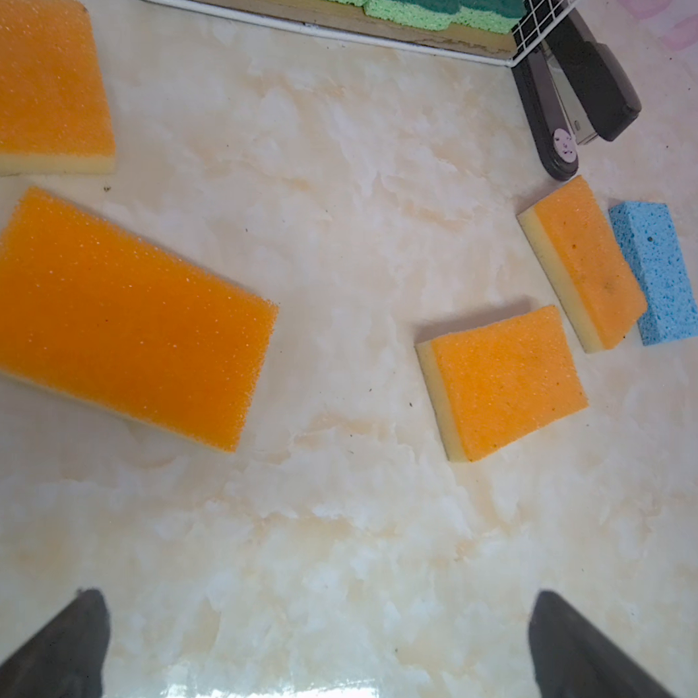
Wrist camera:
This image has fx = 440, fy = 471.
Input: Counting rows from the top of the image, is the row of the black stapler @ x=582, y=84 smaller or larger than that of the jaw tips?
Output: smaller
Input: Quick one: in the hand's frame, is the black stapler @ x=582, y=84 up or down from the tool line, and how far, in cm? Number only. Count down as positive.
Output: -11.5
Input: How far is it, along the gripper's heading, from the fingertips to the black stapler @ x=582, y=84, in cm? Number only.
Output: 32.3
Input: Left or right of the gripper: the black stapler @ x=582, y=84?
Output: right
